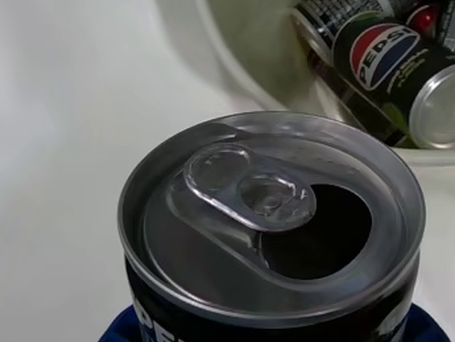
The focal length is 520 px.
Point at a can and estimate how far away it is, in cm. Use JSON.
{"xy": [430, 95], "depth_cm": 25.0}
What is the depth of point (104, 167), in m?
0.474
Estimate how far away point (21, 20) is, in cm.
52.0
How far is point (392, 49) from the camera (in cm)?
27.0
